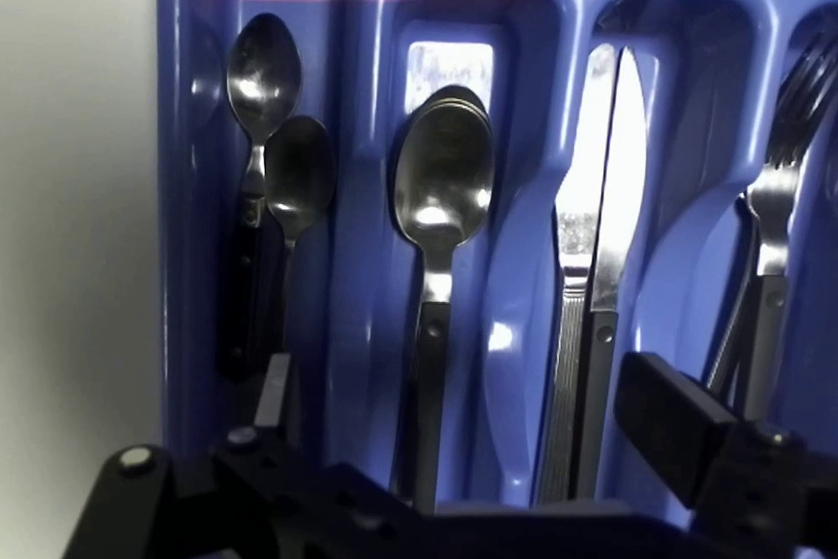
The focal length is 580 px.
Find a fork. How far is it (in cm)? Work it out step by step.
Position in the image: (812, 84)
Opposite edges: (734, 395), (819, 34)
Size in the image = sqrt((819 - 734)^2 + (395 - 34)^2) = 371 px
True size: about 14.7 cm
Distance from the camera = focal length * true size / size in the image = 580 * 14.7 / 371 = 23.0 cm
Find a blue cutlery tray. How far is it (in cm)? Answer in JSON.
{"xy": [717, 48], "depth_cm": 21.2}
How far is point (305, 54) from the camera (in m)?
0.230
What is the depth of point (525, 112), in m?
0.221
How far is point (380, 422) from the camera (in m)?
0.263
